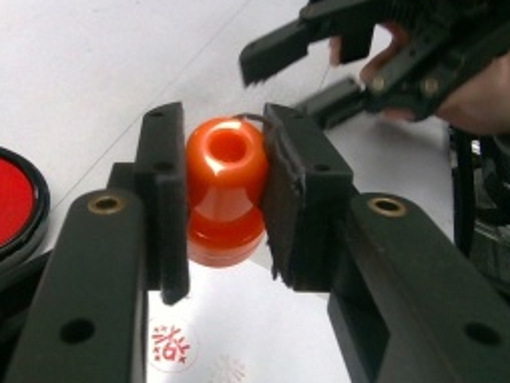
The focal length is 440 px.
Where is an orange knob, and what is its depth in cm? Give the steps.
Pixel: (225, 157)
Edge pixels: (227, 119), (227, 265)
Apparent size = 265 - 119 = 146 px
Physical size ~ 3.7 cm
Distance = focal length * physical size / apparent size = 440 * 3.7 / 146 = 11.2 cm
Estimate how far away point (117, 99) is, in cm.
26.7
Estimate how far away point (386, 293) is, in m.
0.062
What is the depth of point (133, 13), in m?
0.342
